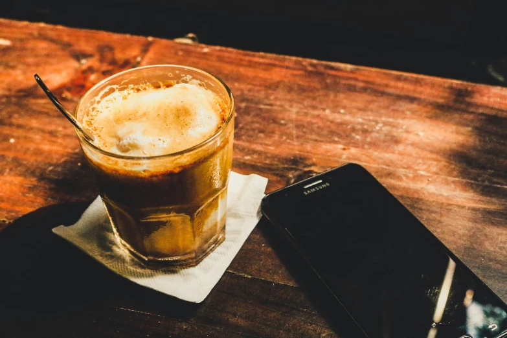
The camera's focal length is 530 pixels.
What's nearer the camera in this picture, the glass rim or the white paper napkin at (x=177, y=279)?
glass rim
I need the length of the glass rim. Give it in centimeters. Leave out the unit.
8.3
Estimate the actual length of the foam layer on drink. Give it in centimeters. Leave out the unit.
7.7
distance from camera to the foam layer on drink? Give it in centimeters. Leave out the unit.
29.6
